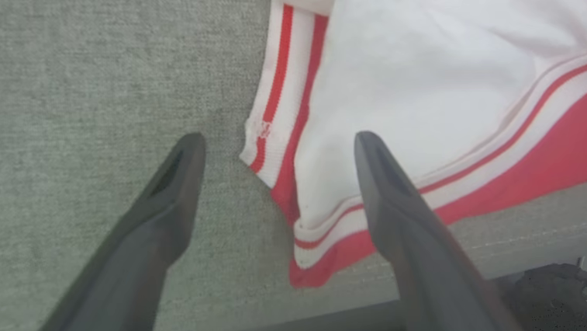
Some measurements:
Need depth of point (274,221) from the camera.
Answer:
5.4 inches from the camera.
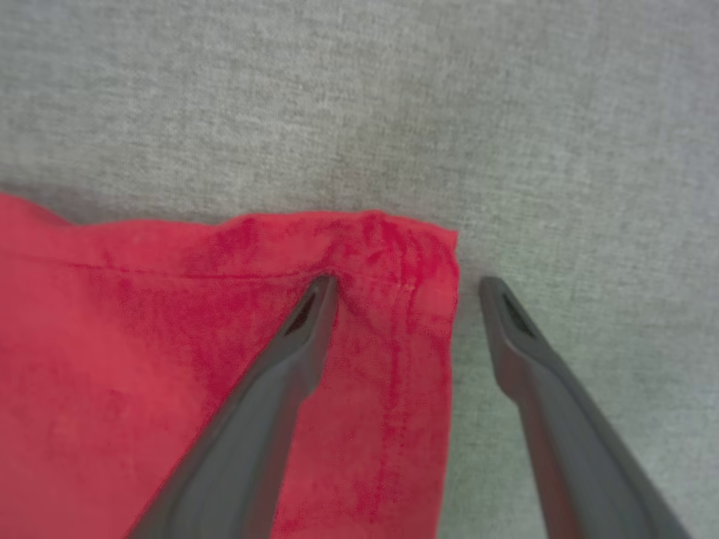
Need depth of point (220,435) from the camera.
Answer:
2.5 inches from the camera.
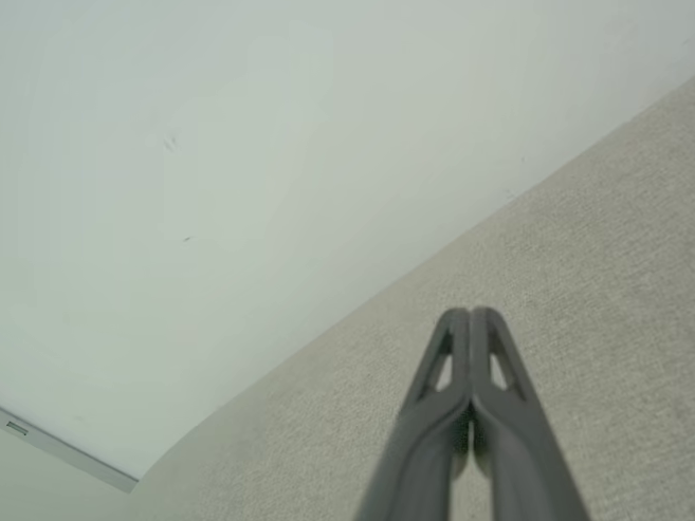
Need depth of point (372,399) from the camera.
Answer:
14.0 inches from the camera.
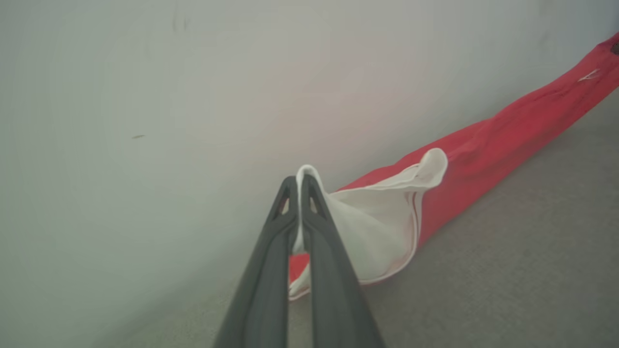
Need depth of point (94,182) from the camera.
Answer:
11.6 inches from the camera.
